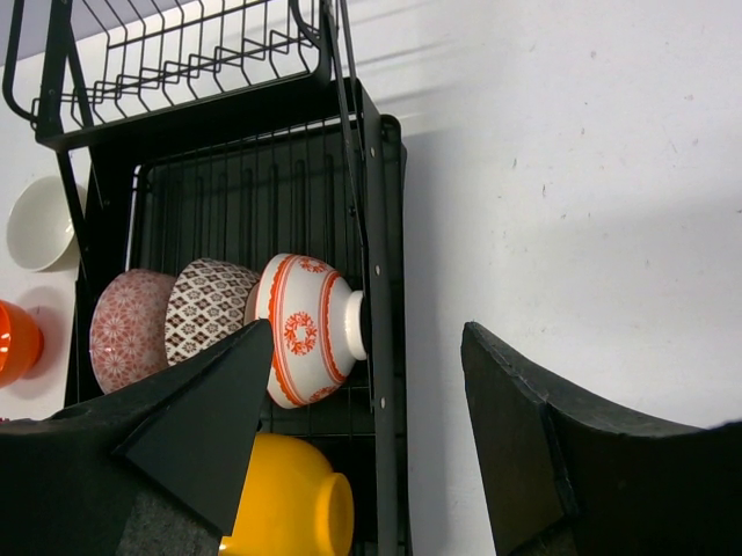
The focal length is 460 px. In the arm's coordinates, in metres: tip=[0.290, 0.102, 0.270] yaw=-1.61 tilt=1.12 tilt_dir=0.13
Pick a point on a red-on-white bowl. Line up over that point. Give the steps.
Red-on-white bowl: at (310, 306)
Where the gripper would land: (479, 357)
Gap right in the image ≈ -0.087 m
Gap up in the image ≈ 0.030 m
Image right, in the arm's axes = (cos(yaw), sin(yaw)) = (cos(-1.61), sin(-1.61)) = (-0.039, -0.999)
Image up, in the arm's axes = (-sin(yaw), cos(yaw)) = (0.999, -0.039)
Move = gap right × image right + gap up × image up = -0.087 × (-0.039, -0.999) + 0.030 × (0.999, -0.039) = (0.033, 0.086) m
New position = tip + move = (0.290, 0.102) + (0.033, 0.086) = (0.323, 0.188) m
Length of the move = √(0.033² + 0.086²) = 0.092 m
Lined up already (within 0.02 m)? 0.092 ≥ 0.02, so no
